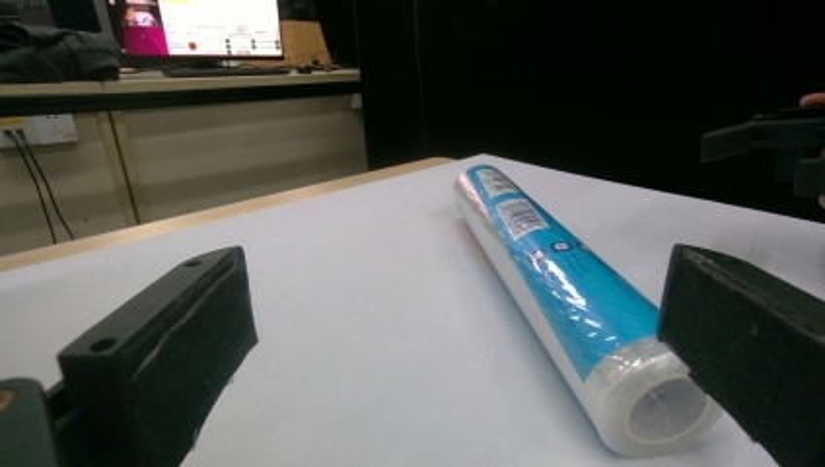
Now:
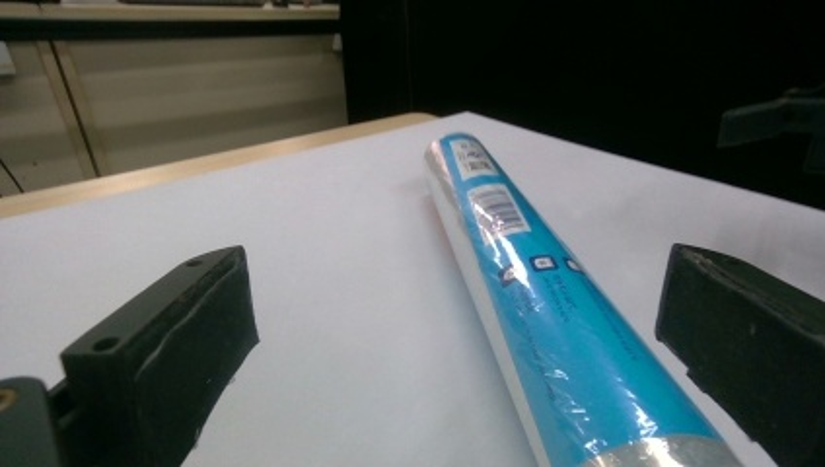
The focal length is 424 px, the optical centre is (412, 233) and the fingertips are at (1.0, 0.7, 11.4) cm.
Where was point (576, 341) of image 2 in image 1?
[591, 290]
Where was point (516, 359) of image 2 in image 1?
[545, 310]
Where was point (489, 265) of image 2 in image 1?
[518, 254]
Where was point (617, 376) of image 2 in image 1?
[626, 313]
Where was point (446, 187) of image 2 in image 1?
[476, 205]
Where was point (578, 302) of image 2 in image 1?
[590, 268]
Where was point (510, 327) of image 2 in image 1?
[539, 291]
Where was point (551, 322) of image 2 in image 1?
[571, 282]
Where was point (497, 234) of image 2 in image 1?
[523, 232]
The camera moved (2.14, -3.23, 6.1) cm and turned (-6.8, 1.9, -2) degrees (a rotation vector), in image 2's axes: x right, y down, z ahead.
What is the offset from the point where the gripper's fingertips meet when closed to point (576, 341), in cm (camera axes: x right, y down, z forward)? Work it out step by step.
Match in image 1: (591, 290)
Lens distortion: small
Corrected for the turn = (591, 290) rotated by (6.8, -1.9, 2) degrees = (572, 245)
Disparity in y = 245 - 341 = -96 px
Pixels from centre = 245 - 233 = 12 px
Depth = (focal length * move down - pixels from centre * move ahead) / disparity = (424 * (-3.23) - 12 * 6.1) / (-96) = (-1369.52 - 73.2) / (-96) = -1442.72 / (-96) = 15.0 cm
Right of the camera = (x - centre x) * depth / focal length = (576 - 412) * 15.0 / 424 = 5.8 cm
Down from the camera = (y - centre y) * depth / focal length = (341 - 233) * 15.0 / 424 = 3.8 cm
From the fingertips = (right, down, depth) - fingertips = (5.8, 3.8, 15.0) - (1.0, 0.7, 11.4) = (4.8, 3.1, 3.6) cm
Would the fingertips close on that exact spot? no
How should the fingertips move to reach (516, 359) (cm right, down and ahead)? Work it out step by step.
Match in image 1: (545, 310)
Lens distortion: small
Corrected for the turn = (545, 310) rotated by (6.8, -1.9, 2) degrees = (526, 263)
Disparity in y = 263 - 359 = -96 px
Pixels from centre = 263 - 233 = 30 px
Depth = (focal length * move down - pixels from centre * move ahead) / disparity = (424 * (-3.23) - 30 * 6.1) / (-96) = (-1369.52 - 183) / (-96) = -1552.52 / (-96) = 16.2 cm
Right of the camera = (x - centre x) * depth / focal length = (516 - 412) * 16.2 / 424 = 4.0 cm
Down from the camera = (y - centre y) * depth / focal length = (359 - 233) * 16.2 / 424 = 4.8 cm
From the fingertips = (right, down, depth) - fingertips = (4.0, 4.8, 16.2) - (1.0, 0.7, 11.4) = (3.0, 4.1, 4.8) cm
Would the fingertips close on that exact spot? no
